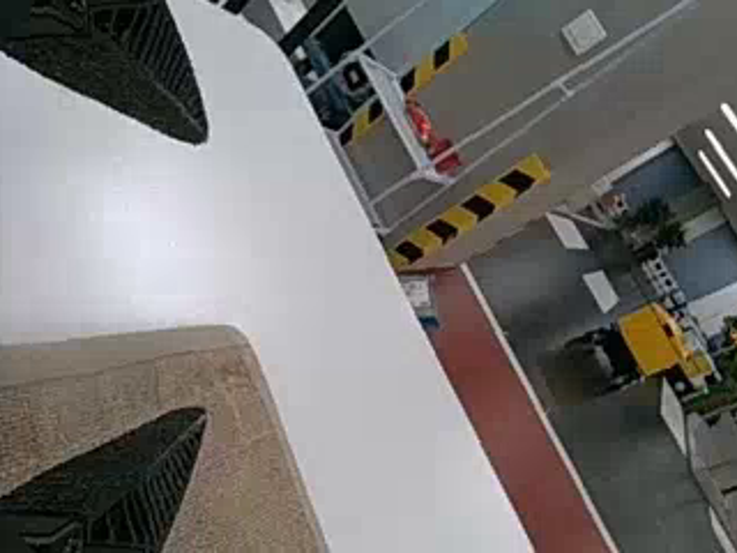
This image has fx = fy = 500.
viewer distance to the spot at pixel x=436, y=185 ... 206.2cm
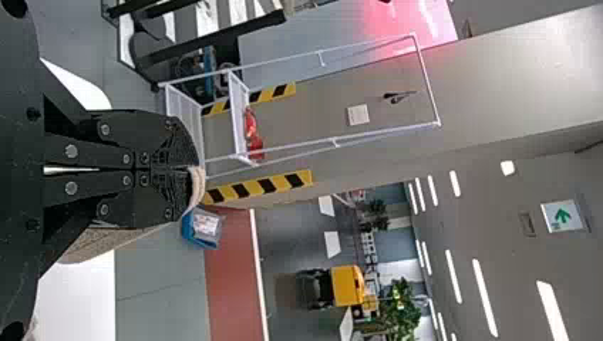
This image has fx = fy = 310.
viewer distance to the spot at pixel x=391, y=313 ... 813.1cm
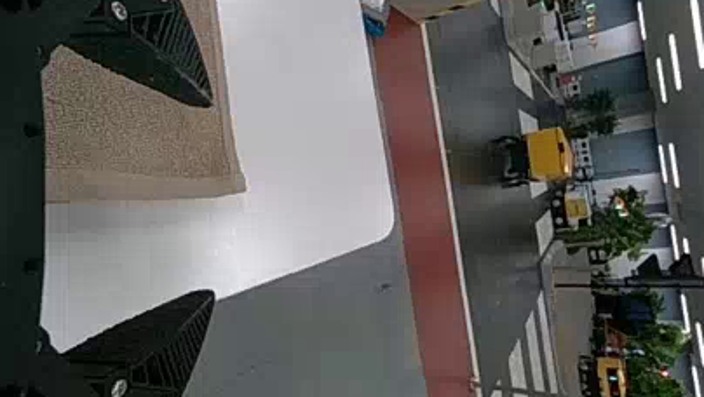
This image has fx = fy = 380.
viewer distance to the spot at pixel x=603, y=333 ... 1041.6cm
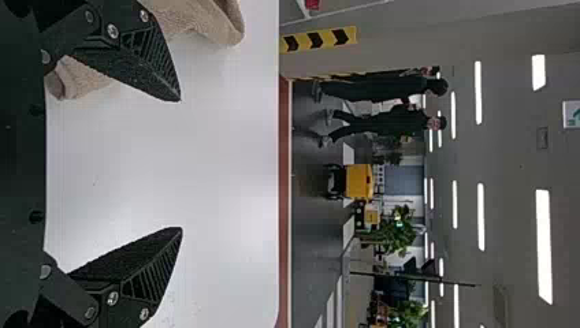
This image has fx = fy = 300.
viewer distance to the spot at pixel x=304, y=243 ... 369.0cm
